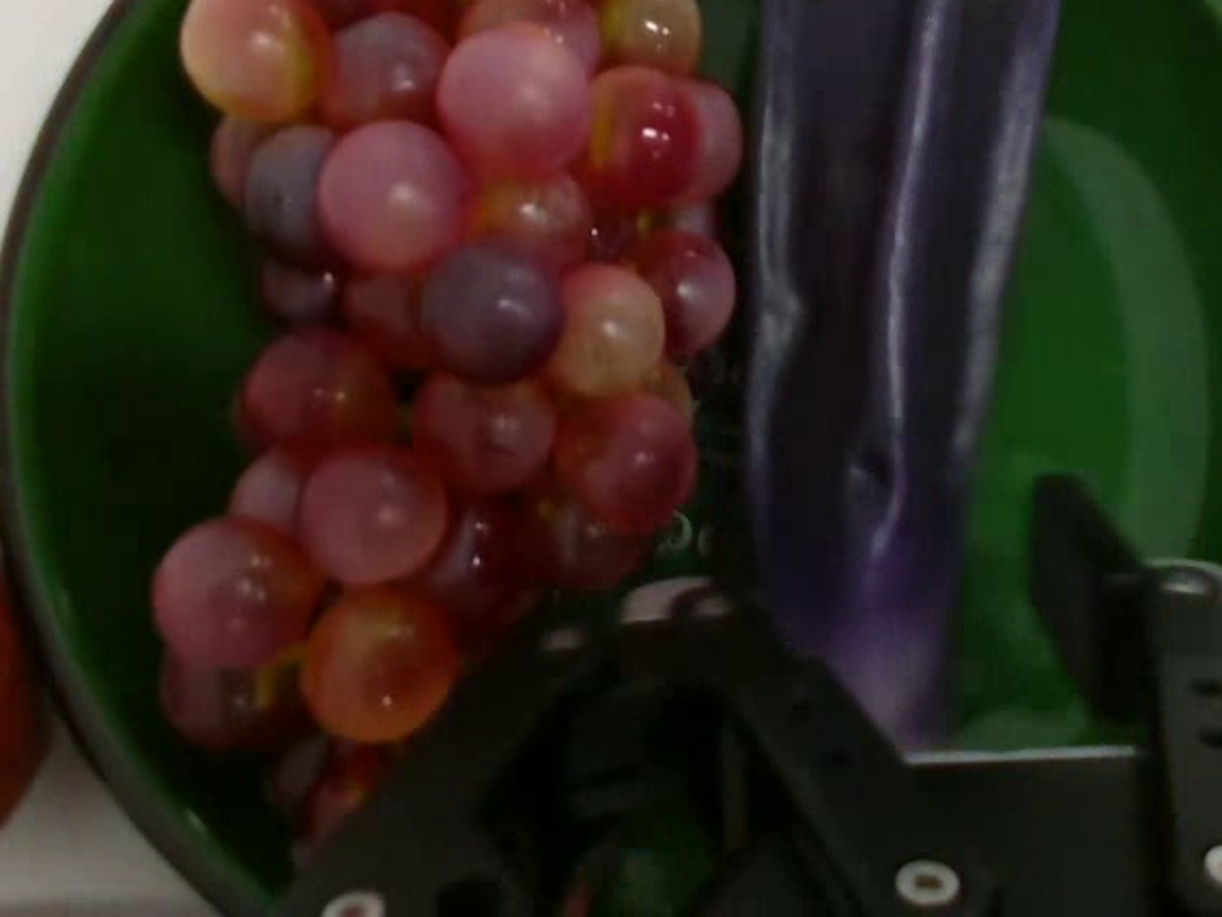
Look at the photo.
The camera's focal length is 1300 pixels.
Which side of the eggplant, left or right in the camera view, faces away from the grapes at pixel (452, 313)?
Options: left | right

right

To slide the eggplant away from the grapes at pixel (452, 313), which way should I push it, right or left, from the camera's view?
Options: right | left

right

